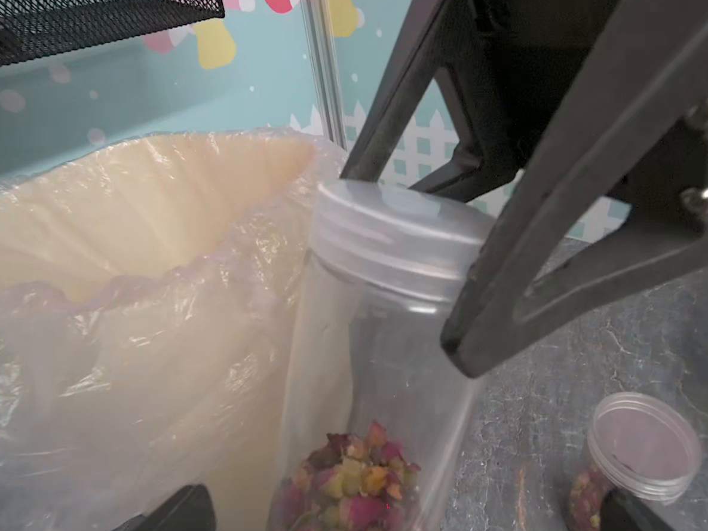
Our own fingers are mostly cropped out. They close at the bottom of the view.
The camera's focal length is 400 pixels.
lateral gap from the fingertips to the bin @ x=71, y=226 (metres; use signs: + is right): -0.247
